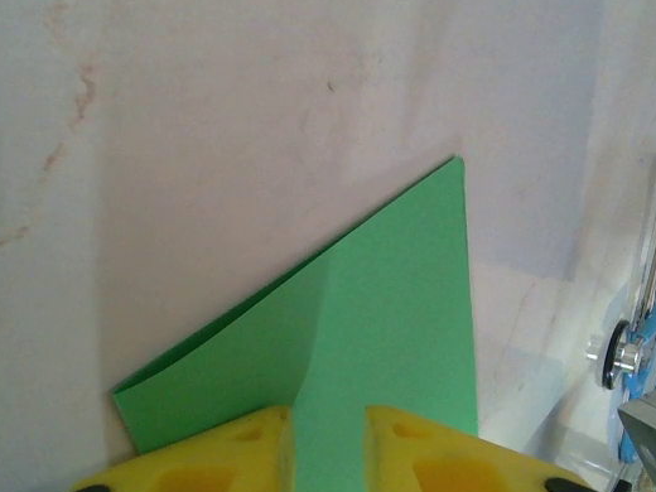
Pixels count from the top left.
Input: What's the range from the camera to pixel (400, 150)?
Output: 10.9 cm
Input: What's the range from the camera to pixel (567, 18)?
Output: 16.4 cm
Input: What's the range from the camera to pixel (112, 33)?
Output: 6.0 cm
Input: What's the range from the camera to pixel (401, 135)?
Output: 10.7 cm
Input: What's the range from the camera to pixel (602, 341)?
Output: 29.8 cm
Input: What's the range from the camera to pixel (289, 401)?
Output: 9.6 cm
